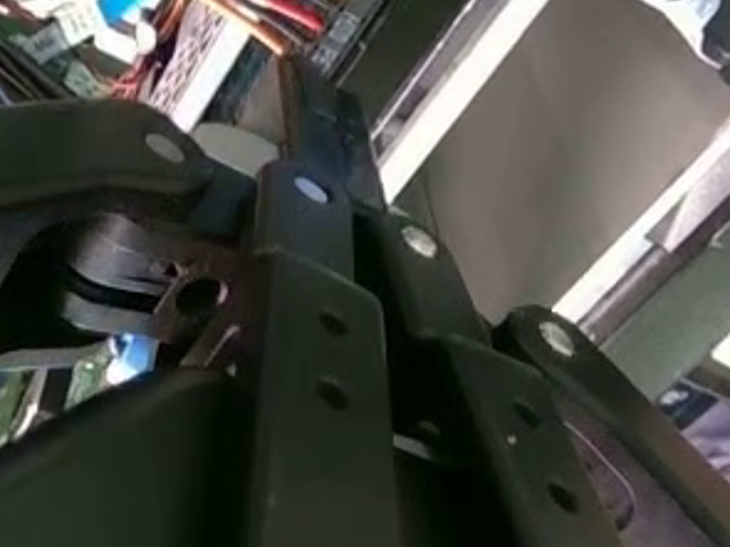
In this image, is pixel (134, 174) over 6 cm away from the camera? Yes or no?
Yes.
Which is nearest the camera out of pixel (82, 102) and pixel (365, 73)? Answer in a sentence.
Pixel (82, 102) is closest.
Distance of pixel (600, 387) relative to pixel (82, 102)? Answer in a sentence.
I get 6.8 cm.
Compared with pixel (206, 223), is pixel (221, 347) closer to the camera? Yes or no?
Yes.
